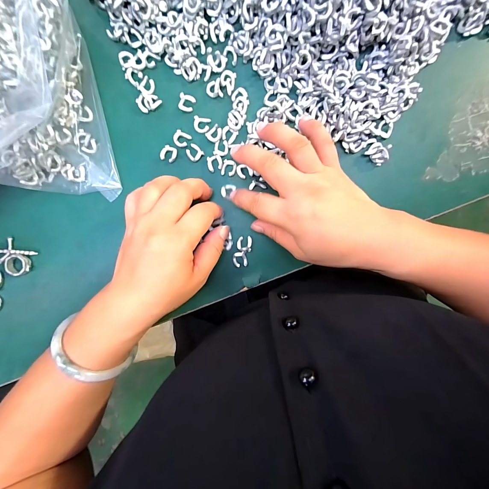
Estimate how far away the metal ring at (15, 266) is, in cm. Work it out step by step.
Opposite edges: (3, 264), (32, 264)
Actual size ~ 2.9 cm
Size in pixels = 32 - 3 = 29 px
Focal length ~ 240 px
Distance = focal length * actual size / size in pixels = 240 * 2.9 / 29 = 24.0 cm
